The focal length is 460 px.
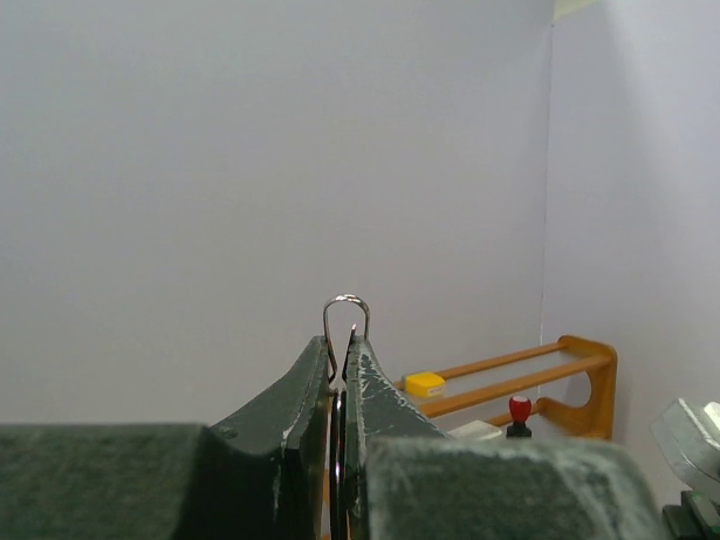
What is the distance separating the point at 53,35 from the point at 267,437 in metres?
0.617

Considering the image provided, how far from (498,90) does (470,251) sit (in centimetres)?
30.2

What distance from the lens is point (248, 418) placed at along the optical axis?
0.082m

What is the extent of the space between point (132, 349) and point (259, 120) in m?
0.344

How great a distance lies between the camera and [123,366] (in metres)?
0.571

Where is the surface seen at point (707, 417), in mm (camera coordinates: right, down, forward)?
(154, 65, 197)

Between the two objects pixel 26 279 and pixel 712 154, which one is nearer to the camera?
pixel 26 279

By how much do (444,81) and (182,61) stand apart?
1.387 feet

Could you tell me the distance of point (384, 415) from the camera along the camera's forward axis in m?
0.084

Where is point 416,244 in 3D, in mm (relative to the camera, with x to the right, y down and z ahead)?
(96, -43, 774)

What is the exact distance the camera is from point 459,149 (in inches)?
31.55

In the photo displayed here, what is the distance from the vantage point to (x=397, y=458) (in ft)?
0.108

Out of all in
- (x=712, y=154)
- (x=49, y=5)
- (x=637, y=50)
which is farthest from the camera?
(x=637, y=50)

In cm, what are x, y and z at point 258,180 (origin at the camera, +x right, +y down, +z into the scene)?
(-14.1, -12.3, 63.3)

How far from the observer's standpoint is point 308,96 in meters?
0.657

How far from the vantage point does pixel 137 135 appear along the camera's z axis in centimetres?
55.7

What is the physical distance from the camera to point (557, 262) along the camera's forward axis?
915 mm

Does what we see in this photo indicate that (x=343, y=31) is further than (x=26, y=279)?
Yes

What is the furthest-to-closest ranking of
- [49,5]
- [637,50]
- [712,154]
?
[637,50], [712,154], [49,5]

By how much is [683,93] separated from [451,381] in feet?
1.890

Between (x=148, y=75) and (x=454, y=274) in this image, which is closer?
(x=148, y=75)

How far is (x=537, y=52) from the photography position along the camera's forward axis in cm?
87.7

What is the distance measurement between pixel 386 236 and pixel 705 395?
0.559m
